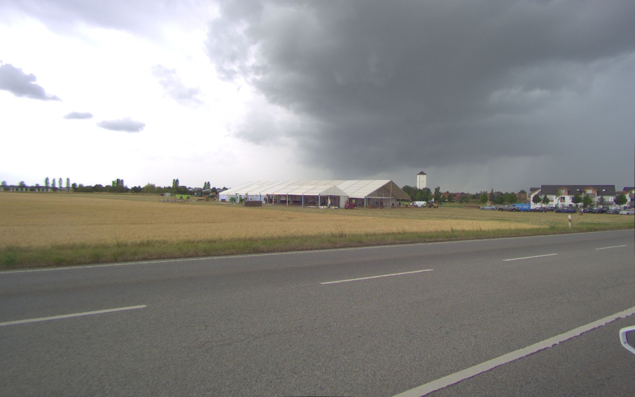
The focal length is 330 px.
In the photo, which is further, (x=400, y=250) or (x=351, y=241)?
(x=351, y=241)

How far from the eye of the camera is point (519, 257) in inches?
362

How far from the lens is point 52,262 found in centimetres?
754

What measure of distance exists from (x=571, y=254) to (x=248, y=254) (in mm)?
9534

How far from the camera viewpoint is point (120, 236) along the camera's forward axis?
11.9 meters

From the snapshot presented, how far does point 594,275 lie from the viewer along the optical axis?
6897mm

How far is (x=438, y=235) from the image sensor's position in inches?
561

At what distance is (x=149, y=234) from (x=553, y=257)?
44.8 ft

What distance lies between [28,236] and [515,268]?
597 inches

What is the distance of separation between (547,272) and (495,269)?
100 centimetres

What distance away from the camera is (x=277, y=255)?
8977 mm

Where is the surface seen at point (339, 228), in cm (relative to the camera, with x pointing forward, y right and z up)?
(1601, 94, -132)

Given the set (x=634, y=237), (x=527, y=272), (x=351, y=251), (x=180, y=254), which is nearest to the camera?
(x=527, y=272)

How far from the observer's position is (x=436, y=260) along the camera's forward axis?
835 cm

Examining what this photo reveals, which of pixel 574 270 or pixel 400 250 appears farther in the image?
pixel 400 250

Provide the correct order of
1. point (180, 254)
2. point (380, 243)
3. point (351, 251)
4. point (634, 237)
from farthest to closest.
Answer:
point (634, 237) > point (380, 243) > point (351, 251) > point (180, 254)

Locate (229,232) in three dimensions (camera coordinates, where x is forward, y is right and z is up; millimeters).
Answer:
(13694, -3790, -1257)

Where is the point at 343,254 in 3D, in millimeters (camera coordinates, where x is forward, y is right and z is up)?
(9247, 660, -1458)

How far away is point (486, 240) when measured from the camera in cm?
1344

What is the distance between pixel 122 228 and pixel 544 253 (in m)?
15.9

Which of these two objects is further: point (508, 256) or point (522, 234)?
point (522, 234)

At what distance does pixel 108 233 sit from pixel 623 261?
16.7 m

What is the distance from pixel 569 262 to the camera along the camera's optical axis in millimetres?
8475
